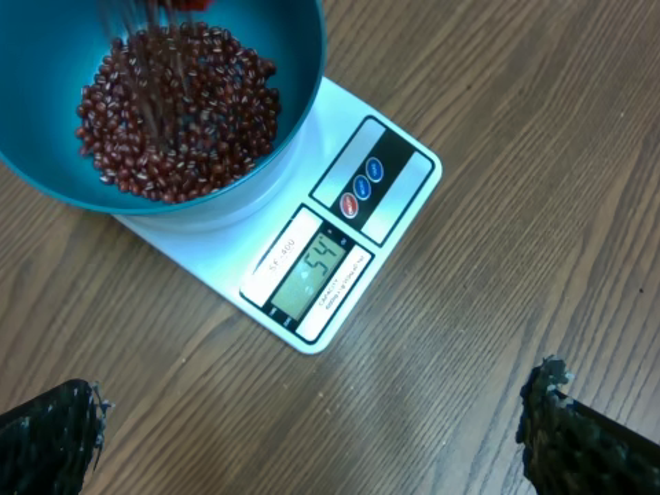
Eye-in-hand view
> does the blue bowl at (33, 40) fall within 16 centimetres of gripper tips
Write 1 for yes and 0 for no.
0
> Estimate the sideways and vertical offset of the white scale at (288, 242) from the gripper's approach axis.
1.6 centimetres left; 4.3 centimetres down
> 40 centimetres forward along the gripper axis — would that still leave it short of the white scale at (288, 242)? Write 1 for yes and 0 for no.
0
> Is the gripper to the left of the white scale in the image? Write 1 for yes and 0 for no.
0
